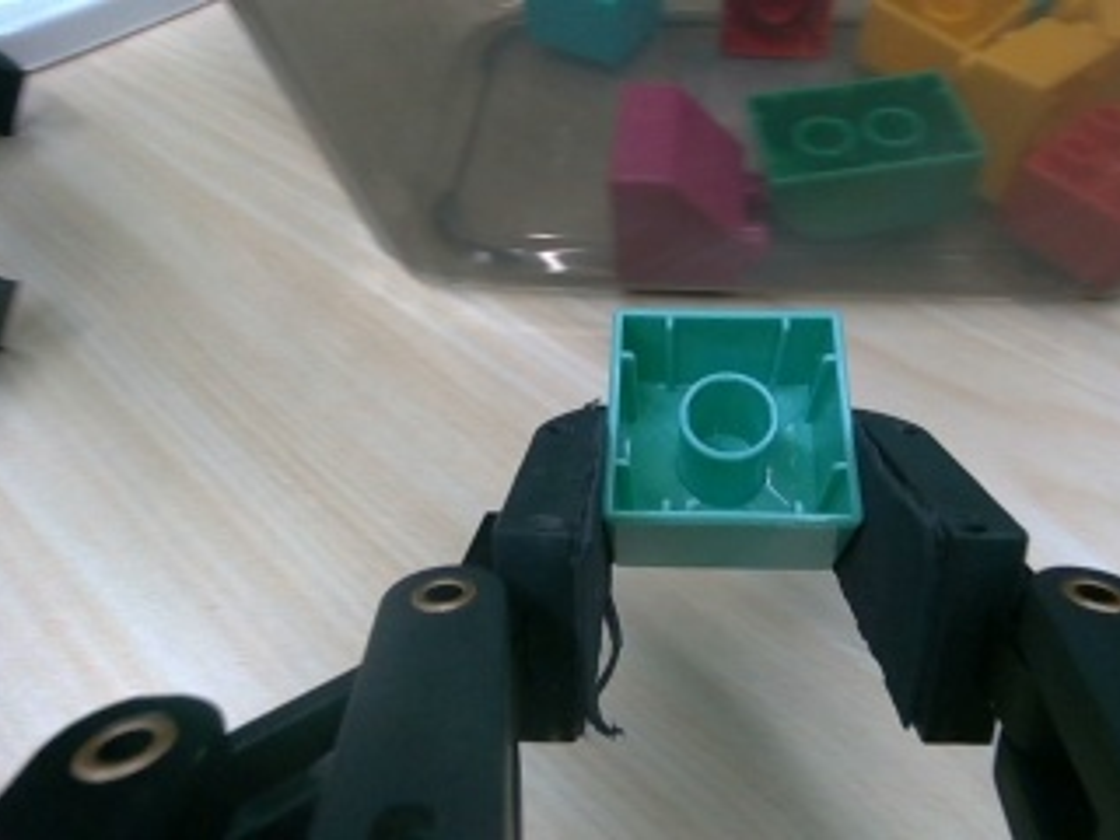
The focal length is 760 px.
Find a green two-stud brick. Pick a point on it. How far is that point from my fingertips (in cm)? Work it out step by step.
Where the fingertips would meet: pixel (720, 463), depth ≈ 11.2 cm
Green two-stud brick: pixel (866, 148), depth ≈ 14.2 cm
Forward = object depth - fingertip depth = 14.2 - 11.2 = 3.0 cm
Right of the fingertips ≈ 3.0 cm
Down from the fingertips ≈ -5.7 cm
Distance = √(forward² + right² + down²) = √(3.0² + 3.0² + (-5.7)²) = 7.1 cm
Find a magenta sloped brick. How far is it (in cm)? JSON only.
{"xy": [680, 187], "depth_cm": 15.2}
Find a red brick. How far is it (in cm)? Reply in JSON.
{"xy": [1104, 187], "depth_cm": 14.9}
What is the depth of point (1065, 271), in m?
0.171
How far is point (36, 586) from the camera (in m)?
0.149
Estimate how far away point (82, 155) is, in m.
0.221
